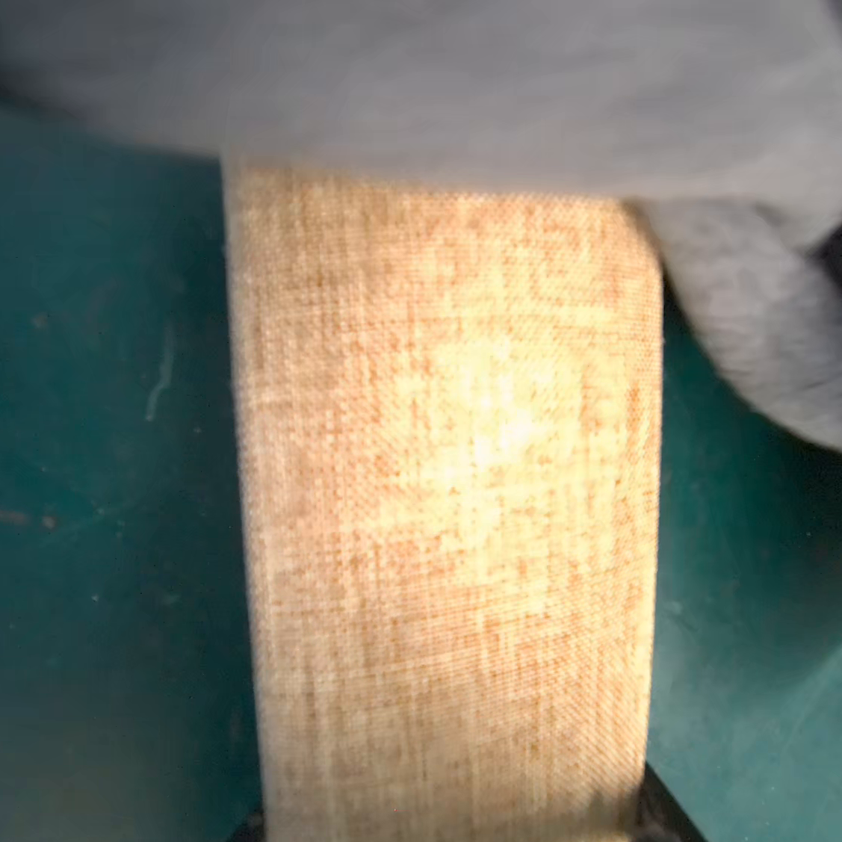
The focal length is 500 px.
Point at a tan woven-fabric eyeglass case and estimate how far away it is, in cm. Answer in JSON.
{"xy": [447, 338], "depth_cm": 6.0}
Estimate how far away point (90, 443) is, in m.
0.08
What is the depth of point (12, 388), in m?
0.08
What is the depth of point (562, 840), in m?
0.08
